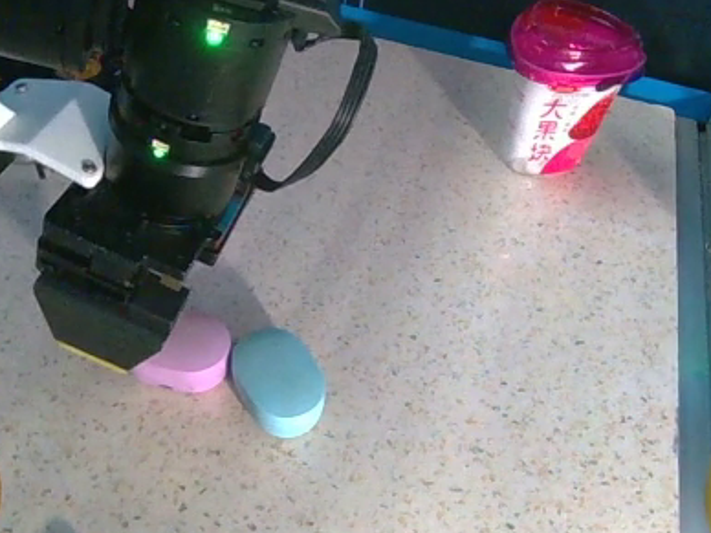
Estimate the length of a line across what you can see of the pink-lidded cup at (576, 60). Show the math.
Real size ≈ 12.1 cm
Edge pixels: (573, 167), (578, 2)
Apparent size = √((578 − 573)² + (167 − 2)²) = 165 px
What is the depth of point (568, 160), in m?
0.538
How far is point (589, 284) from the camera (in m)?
0.464
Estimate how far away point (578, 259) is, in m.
0.481
